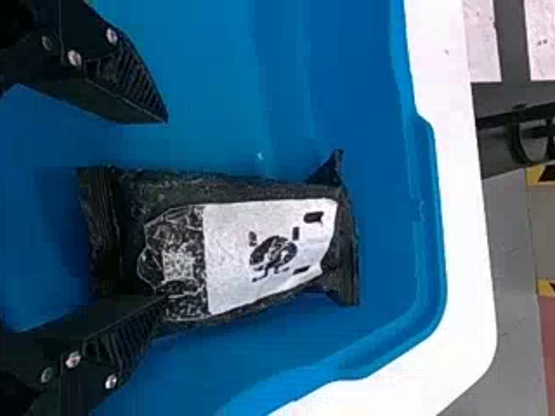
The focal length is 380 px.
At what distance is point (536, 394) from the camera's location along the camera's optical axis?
1963 millimetres

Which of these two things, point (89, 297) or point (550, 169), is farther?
point (550, 169)

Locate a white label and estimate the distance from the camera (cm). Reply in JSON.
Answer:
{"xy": [226, 243], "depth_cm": 17.1}

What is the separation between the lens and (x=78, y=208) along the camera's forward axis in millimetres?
177

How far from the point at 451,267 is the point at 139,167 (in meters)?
0.28

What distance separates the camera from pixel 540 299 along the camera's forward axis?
1977 mm

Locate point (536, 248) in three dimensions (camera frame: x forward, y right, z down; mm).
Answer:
(1937, 1388, 219)

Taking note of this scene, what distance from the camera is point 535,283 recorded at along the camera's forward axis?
1960 mm

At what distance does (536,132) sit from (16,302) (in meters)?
2.35

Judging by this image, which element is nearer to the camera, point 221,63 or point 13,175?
point 13,175

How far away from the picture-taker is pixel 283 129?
23.8cm

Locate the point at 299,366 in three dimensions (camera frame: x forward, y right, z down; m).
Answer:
(0.170, 0.010, 0.072)

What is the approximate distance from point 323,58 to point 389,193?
0.09 m

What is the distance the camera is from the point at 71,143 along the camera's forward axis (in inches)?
6.93

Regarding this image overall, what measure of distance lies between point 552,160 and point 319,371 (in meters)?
2.27

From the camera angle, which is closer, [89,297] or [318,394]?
[89,297]

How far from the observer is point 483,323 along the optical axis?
37.2cm

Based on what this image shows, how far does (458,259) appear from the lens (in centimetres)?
34.8
